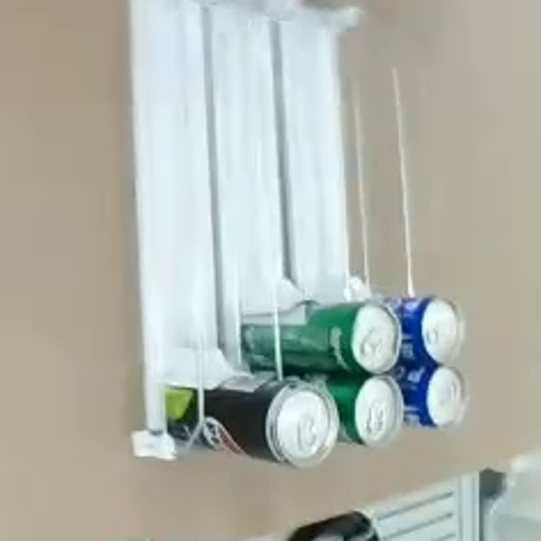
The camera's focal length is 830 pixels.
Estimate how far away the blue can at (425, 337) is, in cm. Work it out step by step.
Actual size ≈ 5.0 cm
Endpoints: (425, 296), (425, 363)
Apparent size = 363 - 296 = 67 px
Depth = focal length × actual size / apparent size = 830 × 5.0 / 67 = 61.9 cm
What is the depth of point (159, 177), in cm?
62.9
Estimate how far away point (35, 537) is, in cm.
56.1
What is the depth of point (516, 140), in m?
0.95
